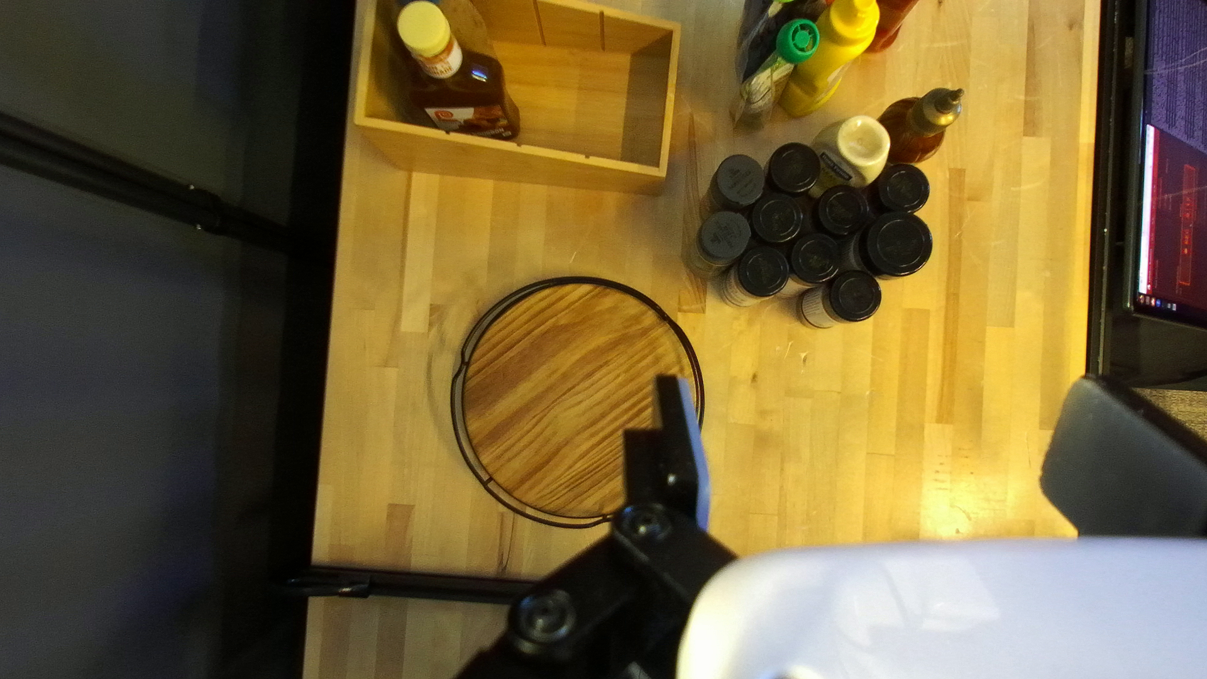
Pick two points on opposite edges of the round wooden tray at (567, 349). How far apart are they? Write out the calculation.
True span ~ 24.4 cm
Opposite edges: (483, 484), (652, 301)
Apparent span = sqrt((652 - 483)**2 + (484 - 301)**2) = 249 px
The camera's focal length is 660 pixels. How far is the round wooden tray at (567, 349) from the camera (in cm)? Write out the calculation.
Depth = focal length * true span / apparent span = 660 * 24.4 / 249 = 64.7 cm
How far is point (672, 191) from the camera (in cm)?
67.6
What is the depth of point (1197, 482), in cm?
11.3
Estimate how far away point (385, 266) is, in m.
0.68
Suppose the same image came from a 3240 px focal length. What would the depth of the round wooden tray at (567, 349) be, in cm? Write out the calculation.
Depth = focal length * true span / apparent span = 3240 * 24.4 / 249 = 317.5 cm
